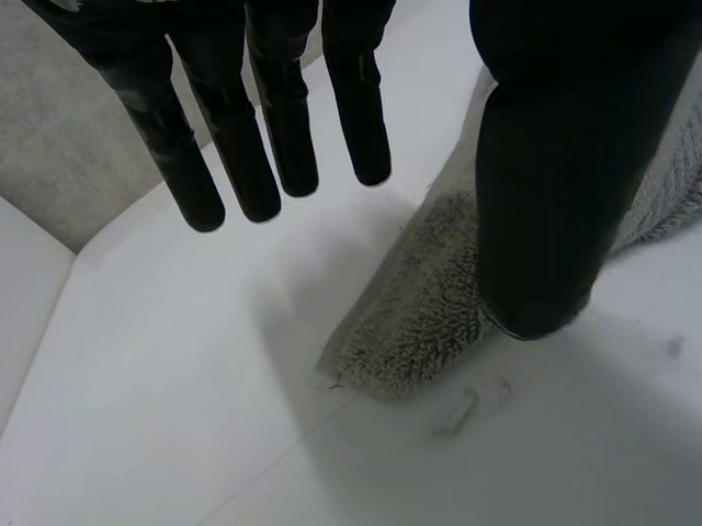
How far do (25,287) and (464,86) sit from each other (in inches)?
18.50

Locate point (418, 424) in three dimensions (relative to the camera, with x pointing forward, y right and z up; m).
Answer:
(0.128, 0.020, -0.047)

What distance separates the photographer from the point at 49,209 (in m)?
0.564

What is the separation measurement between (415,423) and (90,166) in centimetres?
59.0

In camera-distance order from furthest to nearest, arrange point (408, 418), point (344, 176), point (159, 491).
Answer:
point (344, 176) > point (159, 491) > point (408, 418)

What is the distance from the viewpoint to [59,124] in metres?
0.529

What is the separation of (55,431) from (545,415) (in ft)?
0.904

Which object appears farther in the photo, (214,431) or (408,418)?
(214,431)

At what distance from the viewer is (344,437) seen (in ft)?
0.450

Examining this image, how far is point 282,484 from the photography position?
0.453 feet

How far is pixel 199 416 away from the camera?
18.5 cm

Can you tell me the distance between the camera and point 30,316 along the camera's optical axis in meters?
0.418

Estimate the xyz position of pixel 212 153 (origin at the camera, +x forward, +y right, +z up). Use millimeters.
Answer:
(539, -176, 142)

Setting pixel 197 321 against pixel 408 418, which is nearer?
pixel 408 418

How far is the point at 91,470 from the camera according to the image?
20.7 cm

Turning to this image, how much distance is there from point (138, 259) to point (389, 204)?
27.6 centimetres

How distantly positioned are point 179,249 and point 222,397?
0.623 feet

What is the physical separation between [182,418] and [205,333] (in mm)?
48

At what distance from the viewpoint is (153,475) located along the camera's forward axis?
6.98 inches

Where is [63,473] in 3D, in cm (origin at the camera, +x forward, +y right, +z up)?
(21.9, -14.8, -10.7)

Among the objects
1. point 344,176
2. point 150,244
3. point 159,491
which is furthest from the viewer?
point 150,244

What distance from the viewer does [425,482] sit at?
11.6 centimetres
